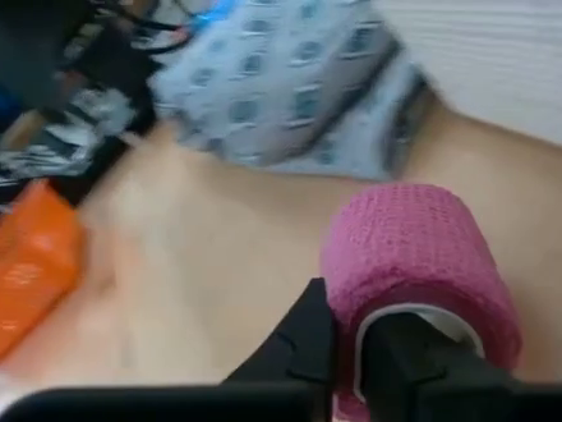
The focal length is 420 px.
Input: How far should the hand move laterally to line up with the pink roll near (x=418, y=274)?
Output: 0.010 meters to the right
